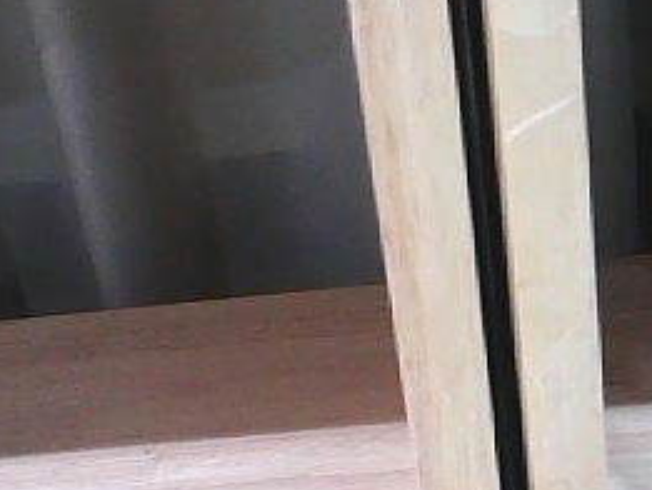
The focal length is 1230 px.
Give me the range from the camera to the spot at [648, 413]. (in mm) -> 441 mm.
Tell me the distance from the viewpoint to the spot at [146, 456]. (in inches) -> 18.5 in.
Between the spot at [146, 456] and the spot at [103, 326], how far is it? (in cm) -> 12.9 cm.
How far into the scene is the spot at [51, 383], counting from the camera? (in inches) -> 21.2 in.
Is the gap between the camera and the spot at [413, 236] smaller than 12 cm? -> No.
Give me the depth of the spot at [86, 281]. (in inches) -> 27.2 in.
